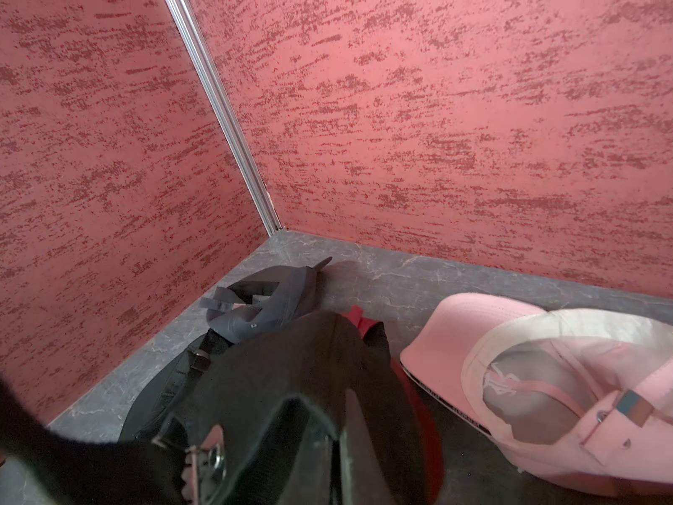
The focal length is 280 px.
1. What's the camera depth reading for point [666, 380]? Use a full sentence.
The depth at point [666, 380] is 228 mm.
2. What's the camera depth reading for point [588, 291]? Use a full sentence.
The depth at point [588, 291] is 415 mm.
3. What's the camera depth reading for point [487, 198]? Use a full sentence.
The depth at point [487, 198] is 446 mm.
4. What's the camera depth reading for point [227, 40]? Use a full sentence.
The depth at point [227, 40] is 591 mm.
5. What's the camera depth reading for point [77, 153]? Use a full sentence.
The depth at point [77, 153] is 528 mm.
